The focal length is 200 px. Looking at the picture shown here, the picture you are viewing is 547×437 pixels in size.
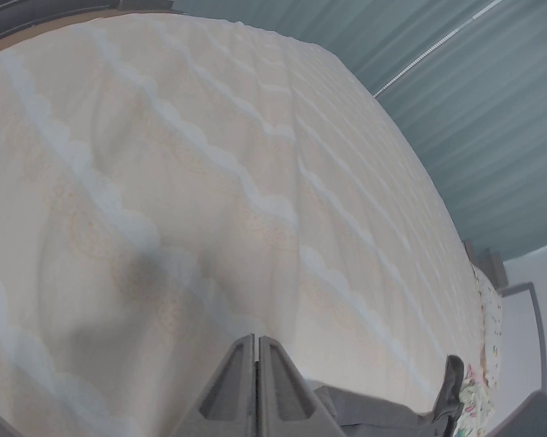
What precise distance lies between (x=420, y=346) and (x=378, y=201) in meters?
0.208

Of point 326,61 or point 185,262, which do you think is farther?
point 326,61

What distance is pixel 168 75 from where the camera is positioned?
0.469ft

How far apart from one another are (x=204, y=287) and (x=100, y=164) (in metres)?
0.087

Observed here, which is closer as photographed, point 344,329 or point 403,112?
point 344,329

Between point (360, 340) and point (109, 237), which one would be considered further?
point (360, 340)

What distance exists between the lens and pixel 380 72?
100.3 centimetres

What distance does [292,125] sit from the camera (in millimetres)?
215

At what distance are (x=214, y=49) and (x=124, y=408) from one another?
0.326 m

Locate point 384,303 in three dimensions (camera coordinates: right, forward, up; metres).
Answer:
(0.114, 0.184, -0.083)

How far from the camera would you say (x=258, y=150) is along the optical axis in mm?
164

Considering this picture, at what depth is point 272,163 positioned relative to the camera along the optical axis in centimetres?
16.5

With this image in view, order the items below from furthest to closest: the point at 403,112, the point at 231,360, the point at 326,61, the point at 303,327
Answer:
the point at 403,112 > the point at 326,61 > the point at 303,327 > the point at 231,360

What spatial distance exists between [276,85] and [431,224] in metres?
0.514

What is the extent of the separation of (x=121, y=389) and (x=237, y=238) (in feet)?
0.315

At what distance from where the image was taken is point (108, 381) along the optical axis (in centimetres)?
5.1

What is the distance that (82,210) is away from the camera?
74 mm

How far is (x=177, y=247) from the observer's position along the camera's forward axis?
96 millimetres

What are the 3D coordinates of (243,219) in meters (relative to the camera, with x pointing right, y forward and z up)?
(-0.019, 0.126, -0.001)

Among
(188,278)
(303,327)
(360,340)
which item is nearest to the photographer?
(188,278)

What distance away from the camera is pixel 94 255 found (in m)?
0.071

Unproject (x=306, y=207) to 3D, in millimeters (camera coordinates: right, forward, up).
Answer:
(27, 168, 9)

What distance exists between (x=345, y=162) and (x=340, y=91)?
0.322 meters
